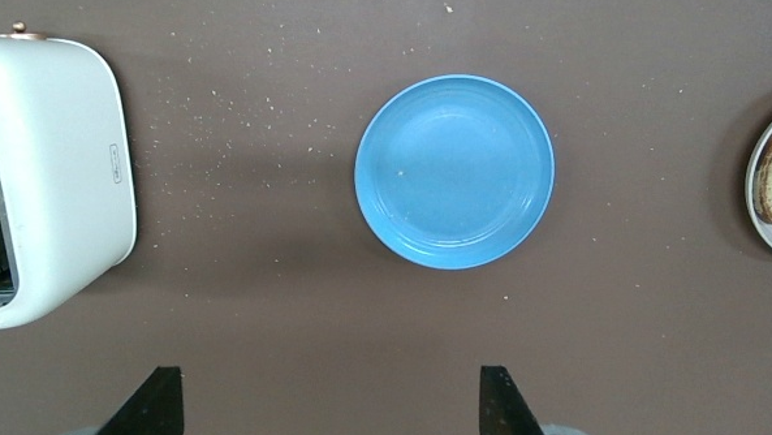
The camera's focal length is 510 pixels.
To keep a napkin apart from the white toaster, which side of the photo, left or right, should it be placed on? Right
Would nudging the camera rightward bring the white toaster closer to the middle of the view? No
